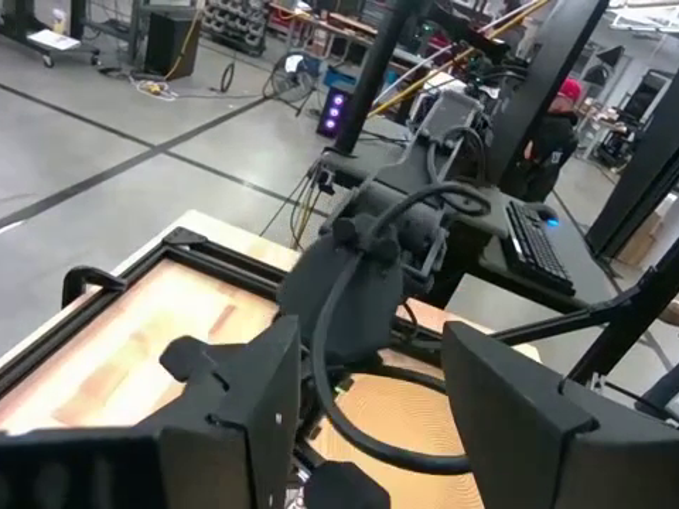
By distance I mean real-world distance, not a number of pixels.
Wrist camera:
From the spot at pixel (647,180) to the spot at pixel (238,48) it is 4.22 metres.
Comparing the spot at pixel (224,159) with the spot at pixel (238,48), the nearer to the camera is the spot at pixel (224,159).
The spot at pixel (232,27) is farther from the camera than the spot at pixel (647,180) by 1.38 metres.
